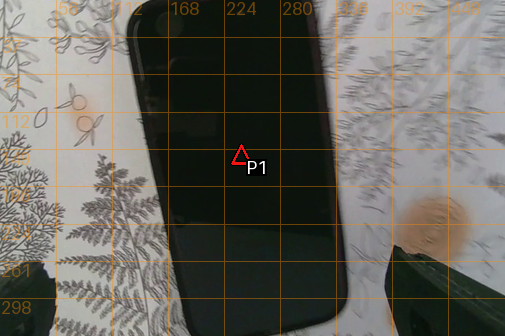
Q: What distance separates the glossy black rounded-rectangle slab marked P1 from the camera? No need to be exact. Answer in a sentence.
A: Its depth is about 16 centimeters.
